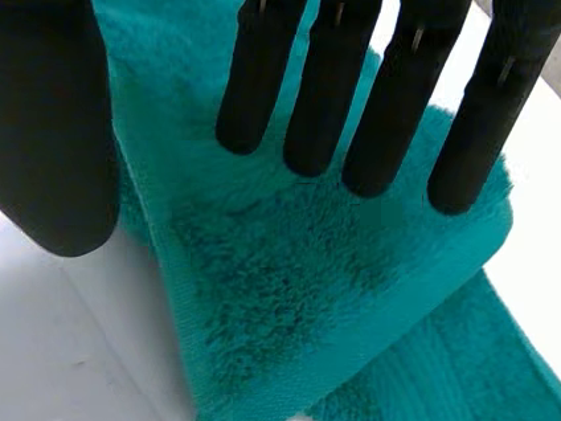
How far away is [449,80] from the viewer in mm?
390

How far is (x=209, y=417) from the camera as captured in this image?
150 millimetres

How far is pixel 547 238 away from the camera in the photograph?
326 mm

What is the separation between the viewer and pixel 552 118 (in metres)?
0.482

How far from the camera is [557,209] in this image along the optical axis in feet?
1.193

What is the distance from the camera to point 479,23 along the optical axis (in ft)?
1.715

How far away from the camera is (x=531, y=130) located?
42.6cm

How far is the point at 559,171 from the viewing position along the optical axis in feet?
1.348

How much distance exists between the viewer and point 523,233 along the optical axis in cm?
31.1
